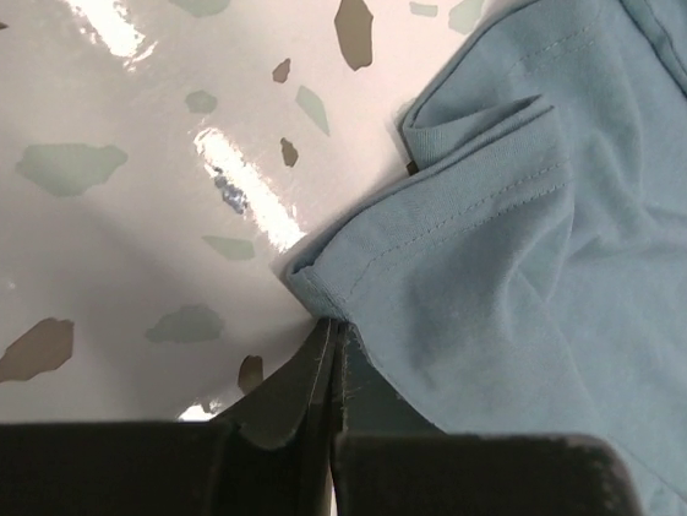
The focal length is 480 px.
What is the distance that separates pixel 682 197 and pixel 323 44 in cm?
20.3

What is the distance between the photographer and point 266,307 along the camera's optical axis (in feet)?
0.462

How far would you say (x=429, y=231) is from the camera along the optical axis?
148 mm

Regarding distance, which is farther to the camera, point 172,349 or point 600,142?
point 600,142

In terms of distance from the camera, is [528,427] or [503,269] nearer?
[503,269]

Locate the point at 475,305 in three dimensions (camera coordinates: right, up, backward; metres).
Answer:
(0.042, -0.015, -0.149)

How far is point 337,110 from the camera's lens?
0.138m

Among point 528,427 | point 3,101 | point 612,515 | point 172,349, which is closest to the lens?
point 612,515

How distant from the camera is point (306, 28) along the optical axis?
12.8 centimetres

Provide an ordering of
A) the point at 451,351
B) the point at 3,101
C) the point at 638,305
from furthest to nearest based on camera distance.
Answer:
the point at 638,305 → the point at 451,351 → the point at 3,101

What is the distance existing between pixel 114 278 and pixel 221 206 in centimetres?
3.2

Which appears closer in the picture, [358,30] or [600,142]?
[358,30]

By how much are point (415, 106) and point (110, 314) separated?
0.344ft

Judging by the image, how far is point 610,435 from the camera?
0.246 metres

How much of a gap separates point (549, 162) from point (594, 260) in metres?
0.082

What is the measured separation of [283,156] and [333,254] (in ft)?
0.104

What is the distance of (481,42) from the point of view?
0.498 ft

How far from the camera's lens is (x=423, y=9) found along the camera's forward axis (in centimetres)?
14.3

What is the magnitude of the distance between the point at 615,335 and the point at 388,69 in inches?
6.92

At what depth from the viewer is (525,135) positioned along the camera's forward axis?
0.468 ft

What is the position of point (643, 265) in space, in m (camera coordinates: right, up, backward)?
(0.148, -0.004, -0.227)

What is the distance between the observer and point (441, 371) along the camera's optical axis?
0.522 ft

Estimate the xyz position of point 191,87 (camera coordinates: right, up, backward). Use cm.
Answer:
(-3.7, 4.2, -11.9)
